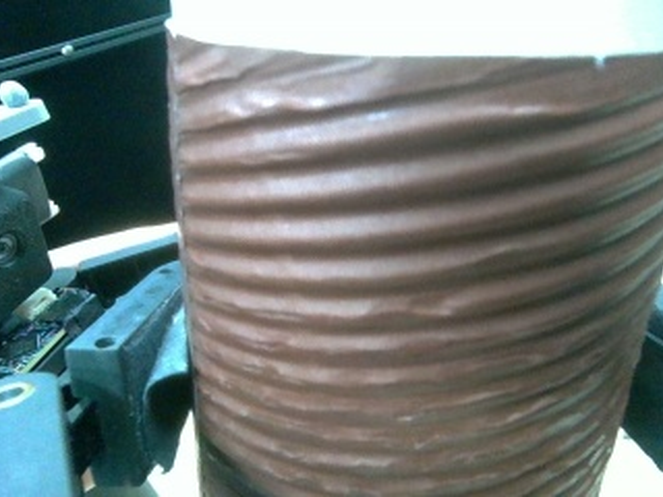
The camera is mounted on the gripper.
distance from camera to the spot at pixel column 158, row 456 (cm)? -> I'd say 7.0 cm.
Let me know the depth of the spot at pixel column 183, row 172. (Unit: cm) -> Roughly 5.9 cm.
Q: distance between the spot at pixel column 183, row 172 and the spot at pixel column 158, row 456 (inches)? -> Estimated: 1.7 in.
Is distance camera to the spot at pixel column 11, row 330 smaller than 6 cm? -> No.
